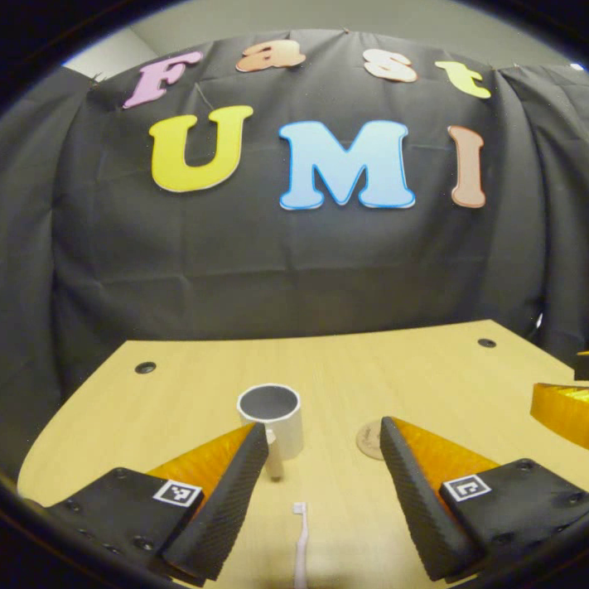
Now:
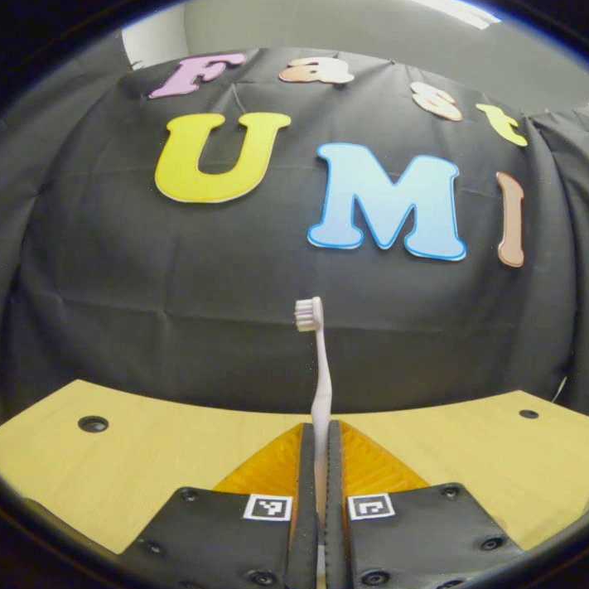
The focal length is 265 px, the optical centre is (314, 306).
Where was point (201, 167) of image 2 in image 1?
[188, 162]
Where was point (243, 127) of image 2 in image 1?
[213, 123]
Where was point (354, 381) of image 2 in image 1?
[334, 310]
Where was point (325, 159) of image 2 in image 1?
[286, 138]
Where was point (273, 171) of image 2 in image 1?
[247, 155]
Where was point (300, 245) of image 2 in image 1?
[276, 211]
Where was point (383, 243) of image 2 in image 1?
[341, 200]
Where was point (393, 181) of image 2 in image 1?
[346, 148]
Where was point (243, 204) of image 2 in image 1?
[228, 185]
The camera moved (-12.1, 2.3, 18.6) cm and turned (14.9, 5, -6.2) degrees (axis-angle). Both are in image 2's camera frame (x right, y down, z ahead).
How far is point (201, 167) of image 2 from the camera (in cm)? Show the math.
Match in image 1: (188, 162)
Lens distortion: too large to triangulate
Depth by eye ≈ 54.5 cm
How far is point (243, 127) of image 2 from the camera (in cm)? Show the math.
Match in image 1: (213, 123)
Lens distortion: too large to triangulate
Depth by eye ≈ 55.5 cm
